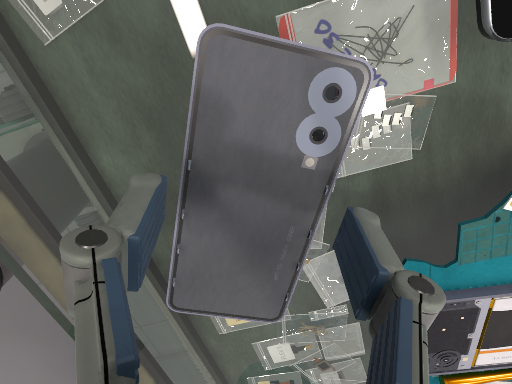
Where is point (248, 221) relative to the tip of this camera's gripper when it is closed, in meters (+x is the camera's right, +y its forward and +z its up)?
(-0.004, 0.039, -0.002)

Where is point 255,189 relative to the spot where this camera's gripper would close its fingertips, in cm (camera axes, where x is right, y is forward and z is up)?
(0.0, 3.0, 1.5)

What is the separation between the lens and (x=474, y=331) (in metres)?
0.201

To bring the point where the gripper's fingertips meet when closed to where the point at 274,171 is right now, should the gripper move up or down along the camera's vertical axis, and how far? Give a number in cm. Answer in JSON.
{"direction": "up", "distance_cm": 2.3}

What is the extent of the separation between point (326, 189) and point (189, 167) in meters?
0.068

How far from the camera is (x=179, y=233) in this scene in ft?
0.549

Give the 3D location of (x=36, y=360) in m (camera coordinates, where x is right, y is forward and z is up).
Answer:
(-0.931, 1.316, -0.715)

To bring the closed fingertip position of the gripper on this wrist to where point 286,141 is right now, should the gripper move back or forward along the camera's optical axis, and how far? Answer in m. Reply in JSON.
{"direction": "forward", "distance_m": 0.019}

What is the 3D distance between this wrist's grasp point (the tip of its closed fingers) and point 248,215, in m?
0.038

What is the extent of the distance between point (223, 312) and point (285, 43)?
0.518ft

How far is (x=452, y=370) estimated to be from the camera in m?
0.220

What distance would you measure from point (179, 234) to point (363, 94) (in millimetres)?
115

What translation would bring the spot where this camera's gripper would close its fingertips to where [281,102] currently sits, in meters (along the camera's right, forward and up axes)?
(0.011, 0.010, 0.053)

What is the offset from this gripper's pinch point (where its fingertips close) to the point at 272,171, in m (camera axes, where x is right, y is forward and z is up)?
(0.008, 0.026, 0.023)

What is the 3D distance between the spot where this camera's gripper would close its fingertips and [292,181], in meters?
0.039

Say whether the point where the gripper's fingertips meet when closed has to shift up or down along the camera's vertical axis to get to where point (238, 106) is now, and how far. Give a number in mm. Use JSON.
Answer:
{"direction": "up", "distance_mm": 51}

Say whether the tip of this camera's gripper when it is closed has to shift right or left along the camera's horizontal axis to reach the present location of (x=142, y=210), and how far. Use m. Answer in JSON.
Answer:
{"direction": "left", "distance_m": 0.036}

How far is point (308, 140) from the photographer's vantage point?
0.476 feet

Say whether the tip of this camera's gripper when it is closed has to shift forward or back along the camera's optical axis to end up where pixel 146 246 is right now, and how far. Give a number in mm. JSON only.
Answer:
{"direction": "back", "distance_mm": 28}

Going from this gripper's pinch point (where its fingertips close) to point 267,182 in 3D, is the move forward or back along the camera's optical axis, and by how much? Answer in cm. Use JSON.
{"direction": "forward", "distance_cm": 2.9}
